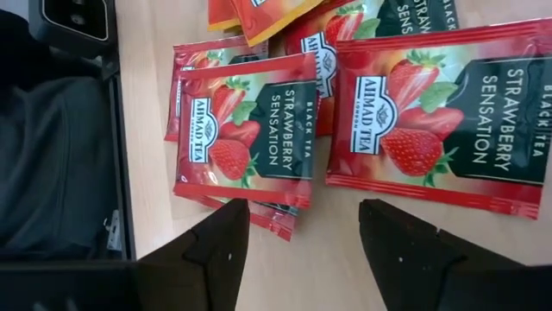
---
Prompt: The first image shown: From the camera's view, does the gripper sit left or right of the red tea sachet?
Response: left

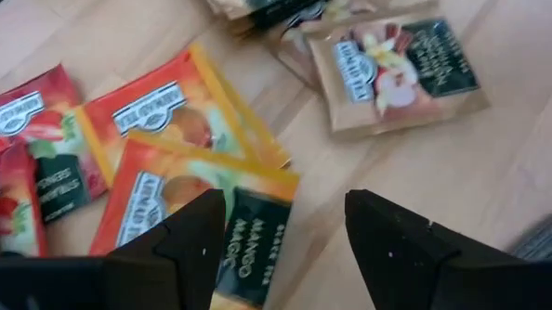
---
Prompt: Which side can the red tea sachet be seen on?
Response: left

